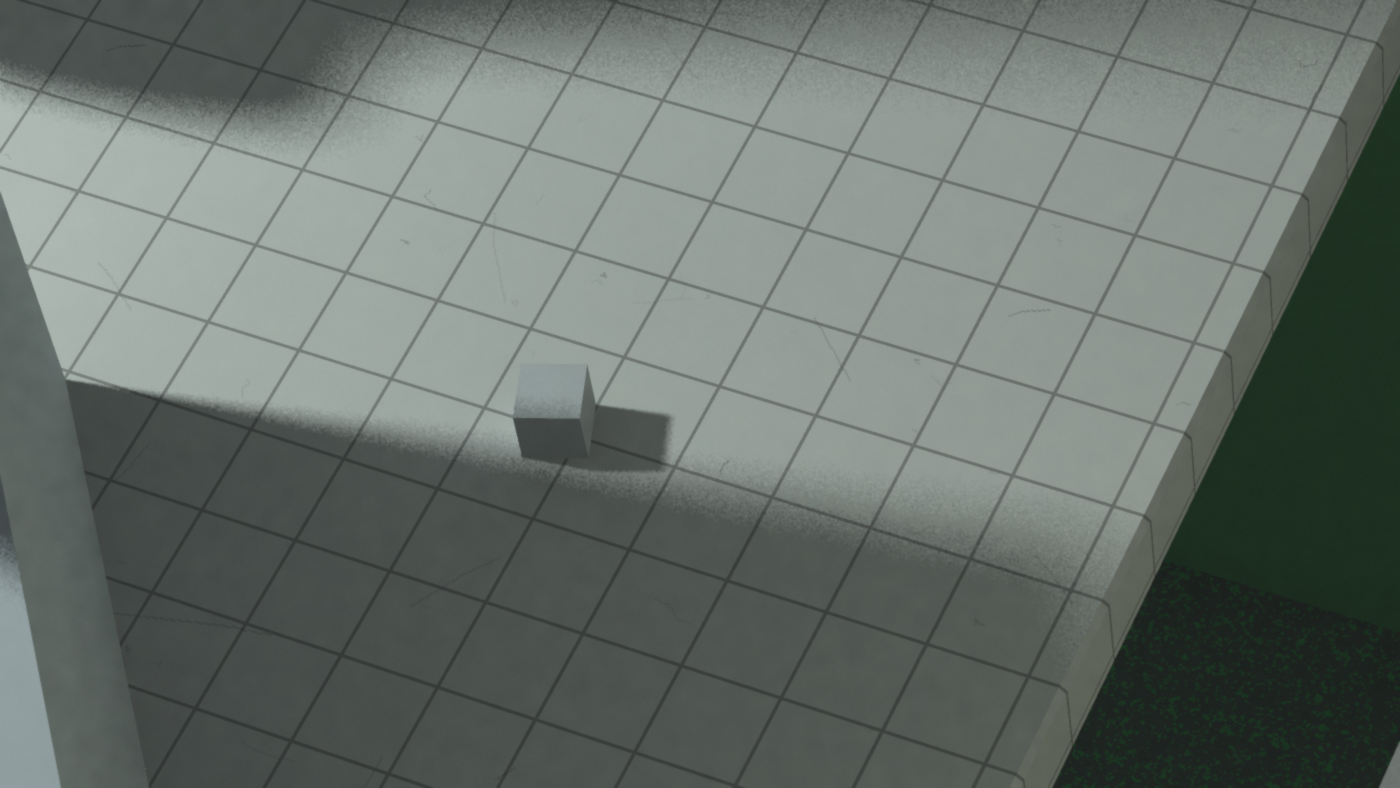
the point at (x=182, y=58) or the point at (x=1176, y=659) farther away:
The point at (x=1176, y=659).
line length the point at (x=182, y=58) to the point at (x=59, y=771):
1.5 feet.
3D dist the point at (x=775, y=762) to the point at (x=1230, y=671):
3.8 feet.
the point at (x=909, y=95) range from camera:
5.1 feet.
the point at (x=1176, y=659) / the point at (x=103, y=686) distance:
4.1 feet.
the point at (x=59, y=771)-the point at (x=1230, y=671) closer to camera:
The point at (x=59, y=771).
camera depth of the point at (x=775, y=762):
4.7 feet.
